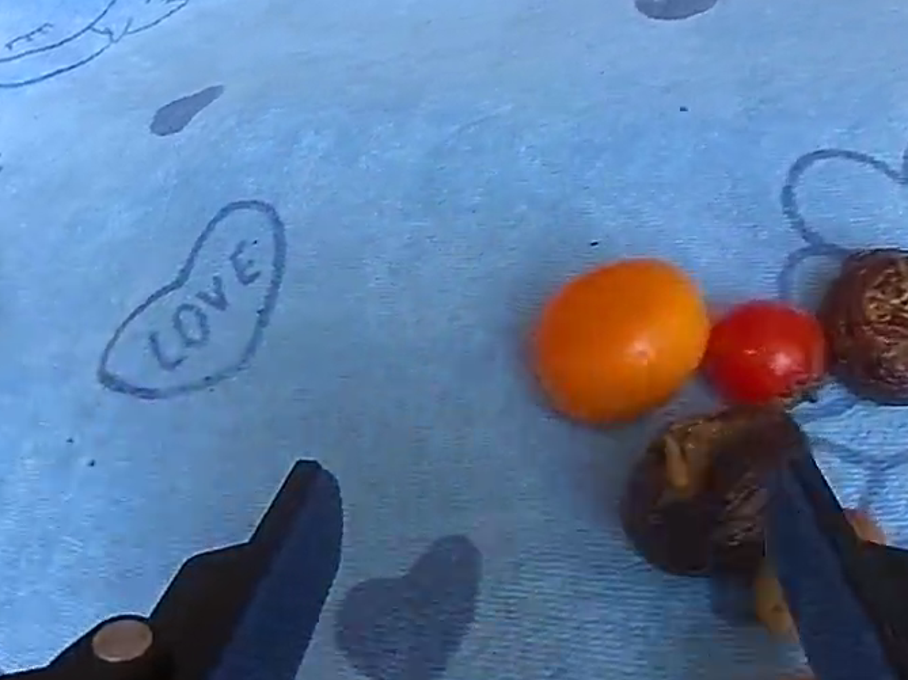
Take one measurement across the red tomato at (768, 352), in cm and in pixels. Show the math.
Real size ≈ 2.8 cm
Endpoints: (705, 352), (827, 352)
Size in pixels = 827 - 705 = 122 px
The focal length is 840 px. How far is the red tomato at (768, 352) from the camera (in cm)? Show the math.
Distance = focal length * real size / size in pixels = 840 * 2.8 / 122 = 19.3 cm
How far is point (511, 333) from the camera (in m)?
0.222
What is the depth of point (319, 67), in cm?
33.6
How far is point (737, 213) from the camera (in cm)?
23.7
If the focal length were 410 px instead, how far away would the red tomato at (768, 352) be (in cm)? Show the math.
Distance = focal length * real size / size in pixels = 410 * 2.8 / 122 = 9.4 cm
